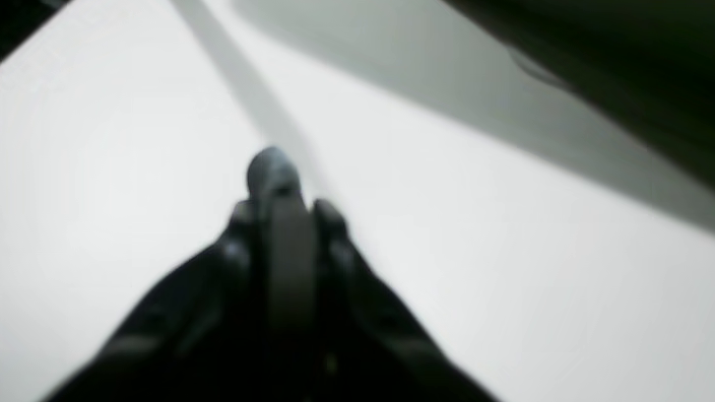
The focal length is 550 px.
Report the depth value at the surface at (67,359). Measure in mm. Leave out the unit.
226
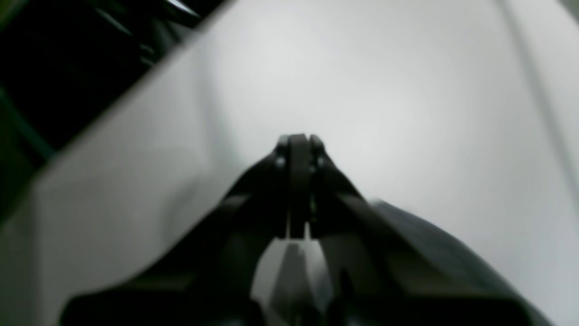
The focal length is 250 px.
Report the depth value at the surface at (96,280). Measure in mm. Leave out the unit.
174
